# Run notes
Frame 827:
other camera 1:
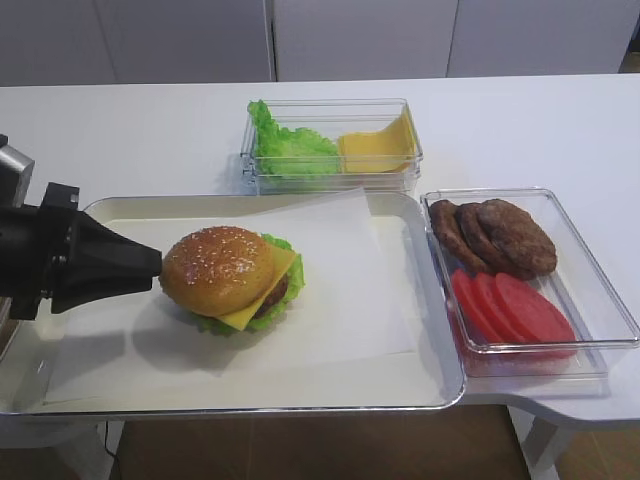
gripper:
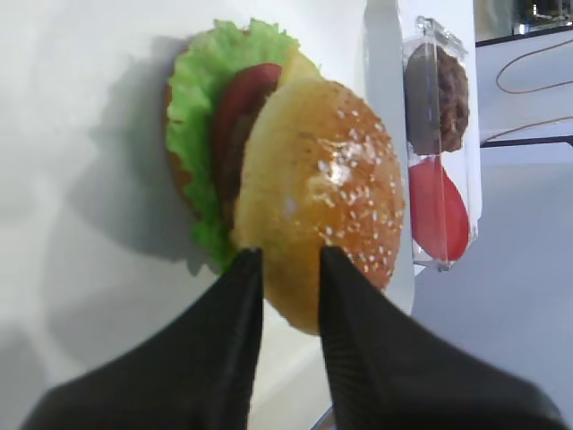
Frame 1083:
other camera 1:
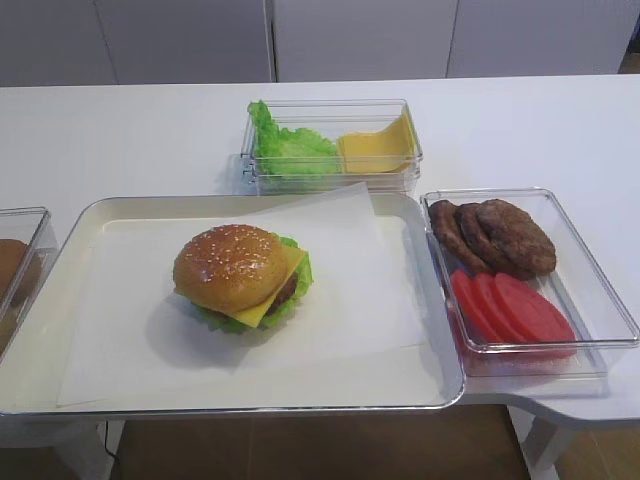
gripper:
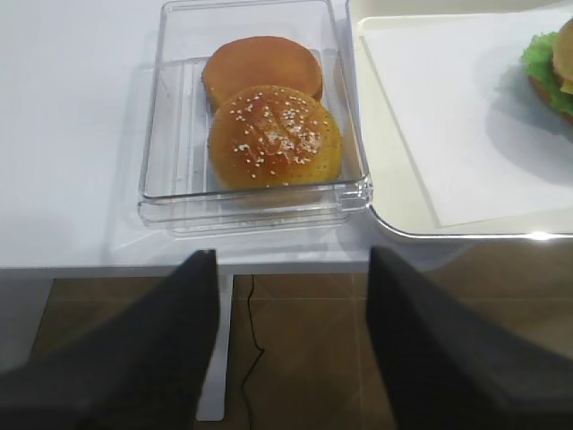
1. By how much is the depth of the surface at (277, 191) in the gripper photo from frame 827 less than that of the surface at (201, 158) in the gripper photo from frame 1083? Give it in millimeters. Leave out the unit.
196
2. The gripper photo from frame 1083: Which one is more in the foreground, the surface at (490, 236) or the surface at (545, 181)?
surface at (490, 236)
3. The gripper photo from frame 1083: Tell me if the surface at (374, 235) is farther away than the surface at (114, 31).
No.
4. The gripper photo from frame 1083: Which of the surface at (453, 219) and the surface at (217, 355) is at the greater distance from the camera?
surface at (217, 355)
